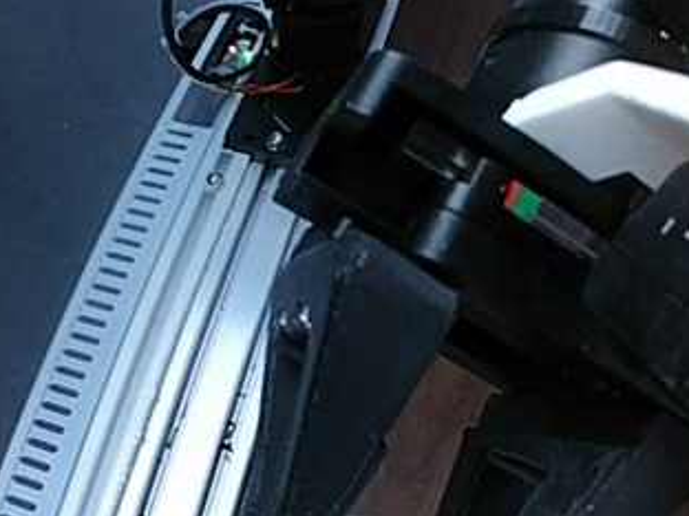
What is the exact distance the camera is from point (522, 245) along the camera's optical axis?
0.378 feet

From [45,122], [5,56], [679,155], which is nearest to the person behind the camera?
[679,155]

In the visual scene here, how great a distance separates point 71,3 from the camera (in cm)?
54.7

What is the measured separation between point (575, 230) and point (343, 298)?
0.132 feet

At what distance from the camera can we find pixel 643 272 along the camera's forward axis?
0.073 metres

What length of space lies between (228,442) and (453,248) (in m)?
0.300

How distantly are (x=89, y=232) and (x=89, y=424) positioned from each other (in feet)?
0.402

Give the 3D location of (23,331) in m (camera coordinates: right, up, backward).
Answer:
(-0.185, -0.041, -0.403)

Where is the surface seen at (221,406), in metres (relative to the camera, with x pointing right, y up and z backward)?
(-0.066, -0.079, -0.393)

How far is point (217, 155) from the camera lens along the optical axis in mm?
478

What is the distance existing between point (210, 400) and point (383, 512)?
0.360 ft

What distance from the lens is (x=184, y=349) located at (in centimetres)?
40.8

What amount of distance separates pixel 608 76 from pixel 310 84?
1.379ft

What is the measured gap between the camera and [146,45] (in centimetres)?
52.6

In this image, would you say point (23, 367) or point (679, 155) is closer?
point (679, 155)

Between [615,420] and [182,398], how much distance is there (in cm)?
30.4

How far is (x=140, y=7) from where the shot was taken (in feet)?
1.800

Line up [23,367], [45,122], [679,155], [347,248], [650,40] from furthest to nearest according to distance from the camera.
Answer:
[45,122], [23,367], [650,40], [347,248], [679,155]

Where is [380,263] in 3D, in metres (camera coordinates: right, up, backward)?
(0.005, -0.001, -0.108)

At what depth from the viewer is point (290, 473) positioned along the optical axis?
4.49 inches

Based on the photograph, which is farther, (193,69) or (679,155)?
(193,69)

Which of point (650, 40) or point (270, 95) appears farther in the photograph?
point (270, 95)

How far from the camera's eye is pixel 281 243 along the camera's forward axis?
451mm
